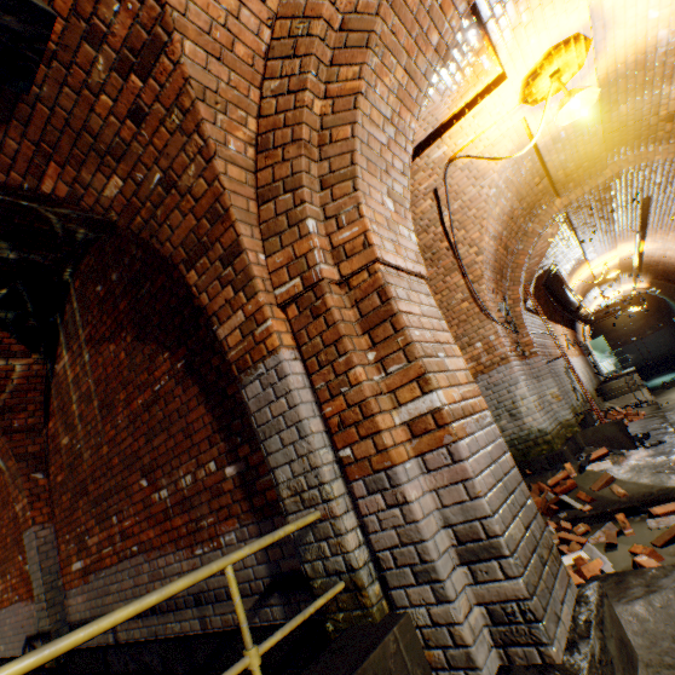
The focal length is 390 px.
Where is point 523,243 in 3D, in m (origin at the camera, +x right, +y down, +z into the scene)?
(3.69, -1.85, 7.73)

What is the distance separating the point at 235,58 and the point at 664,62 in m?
5.26

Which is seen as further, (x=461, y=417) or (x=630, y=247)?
(x=630, y=247)

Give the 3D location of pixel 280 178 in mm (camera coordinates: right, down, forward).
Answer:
(-360, -998, 2494)

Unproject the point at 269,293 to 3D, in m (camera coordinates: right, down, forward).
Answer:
(-0.43, -0.27, 2.46)

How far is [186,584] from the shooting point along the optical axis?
1.47 metres

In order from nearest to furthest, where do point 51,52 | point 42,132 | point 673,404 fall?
point 51,52
point 42,132
point 673,404

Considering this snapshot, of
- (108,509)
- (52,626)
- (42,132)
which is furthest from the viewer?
(52,626)

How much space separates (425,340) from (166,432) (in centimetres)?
253

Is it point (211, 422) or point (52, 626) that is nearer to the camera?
point (211, 422)

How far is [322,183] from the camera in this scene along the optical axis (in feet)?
8.08

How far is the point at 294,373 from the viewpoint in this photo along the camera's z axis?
91.0 inches

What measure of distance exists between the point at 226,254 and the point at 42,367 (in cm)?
435

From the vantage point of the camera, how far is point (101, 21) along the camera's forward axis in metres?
2.24

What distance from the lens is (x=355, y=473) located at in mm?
2100

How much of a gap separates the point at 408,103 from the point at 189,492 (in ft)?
11.3

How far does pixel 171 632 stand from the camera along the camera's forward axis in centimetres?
333

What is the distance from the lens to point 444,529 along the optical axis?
6.37ft

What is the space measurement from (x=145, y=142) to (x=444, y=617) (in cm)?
319

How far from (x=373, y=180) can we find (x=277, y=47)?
3.39 ft

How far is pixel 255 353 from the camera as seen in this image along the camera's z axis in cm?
245

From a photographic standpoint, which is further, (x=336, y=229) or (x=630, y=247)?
(x=630, y=247)

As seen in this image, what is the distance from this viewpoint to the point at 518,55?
3.96 meters
